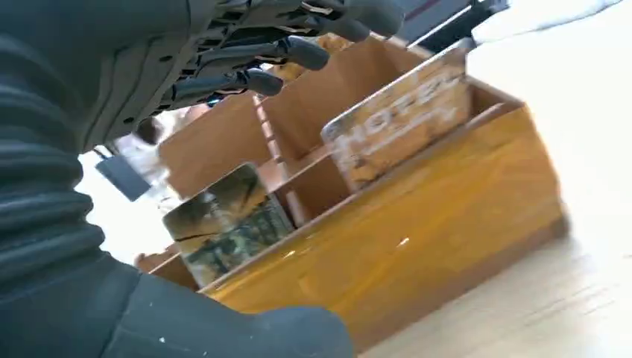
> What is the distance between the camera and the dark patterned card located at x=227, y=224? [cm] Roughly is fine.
Close to 16 cm.
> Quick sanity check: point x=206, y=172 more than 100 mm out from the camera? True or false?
true
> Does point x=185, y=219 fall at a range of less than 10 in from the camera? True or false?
true
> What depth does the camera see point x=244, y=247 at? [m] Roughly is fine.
0.16 m from the camera.
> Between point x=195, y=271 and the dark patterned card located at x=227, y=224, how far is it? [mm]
~30 mm
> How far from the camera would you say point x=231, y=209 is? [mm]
Approximately 158 mm.
